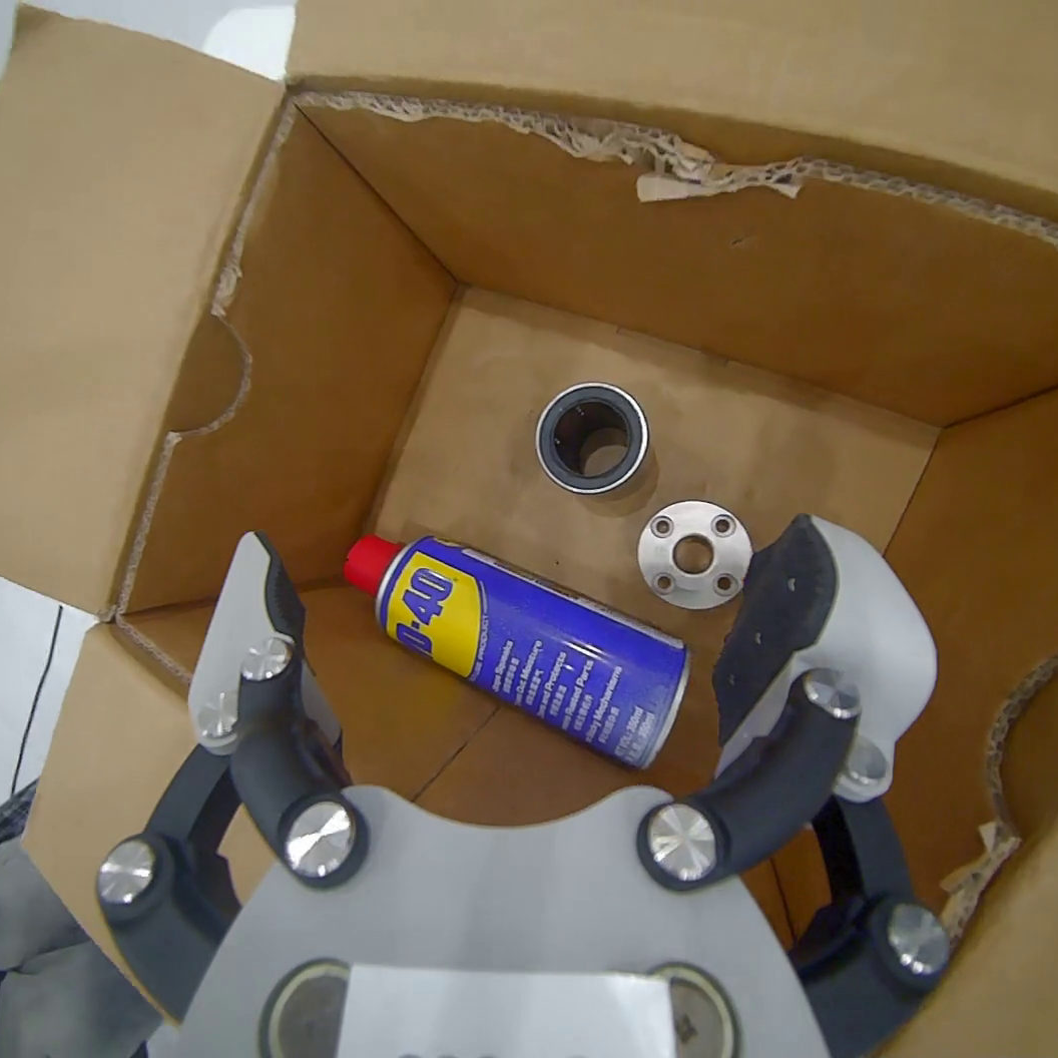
A grasp on the blue spray can at (574, 662) requires a jaw opening of about 61 millimetres.
Taking its longest dimension, the blue spray can at (574, 662) measures about 193 millimetres.
The distance of the round metal flange at (694, 549) from the blue spray can at (574, 662) is about 88 millimetres.
